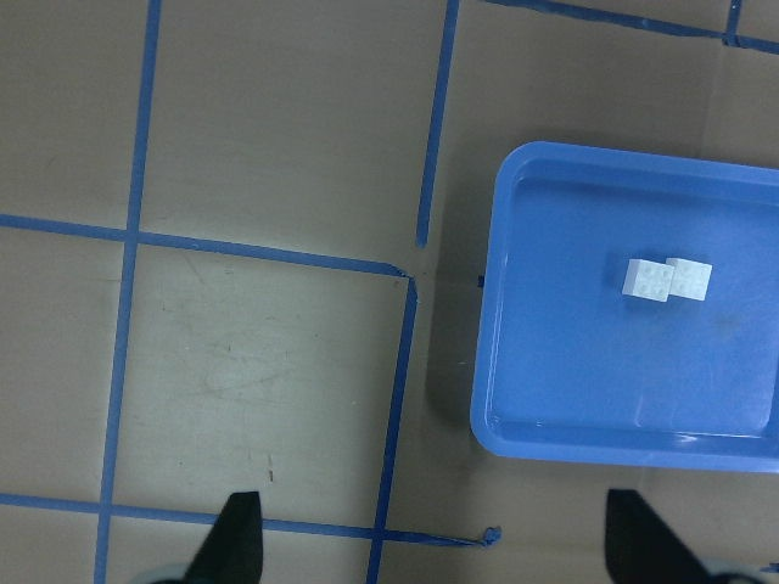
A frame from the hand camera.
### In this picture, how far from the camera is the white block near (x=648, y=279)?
47.5 centimetres

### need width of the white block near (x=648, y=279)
3.5 centimetres

